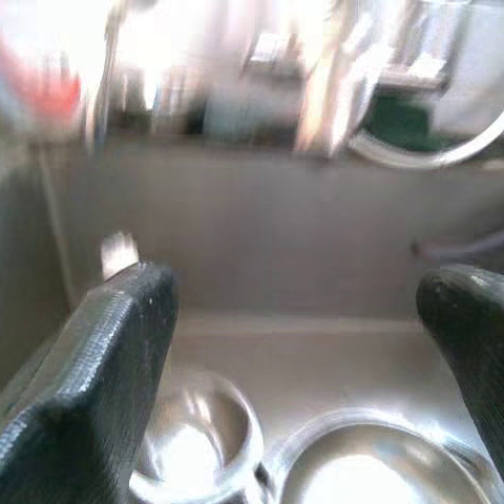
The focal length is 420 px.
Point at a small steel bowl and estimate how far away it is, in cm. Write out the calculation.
Location: (350, 457)
Endpoints: (275, 457), (454, 457)
Span in pixels = 454 - 275 = 179 px
Actual span ≈ 15.0 cm
Distance from the camera = focal length · actual span / span in pixels = 420 · 15.0 / 179 = 35.2 cm
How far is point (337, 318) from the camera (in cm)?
49.6
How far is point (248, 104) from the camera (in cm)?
38.2
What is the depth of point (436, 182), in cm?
40.6
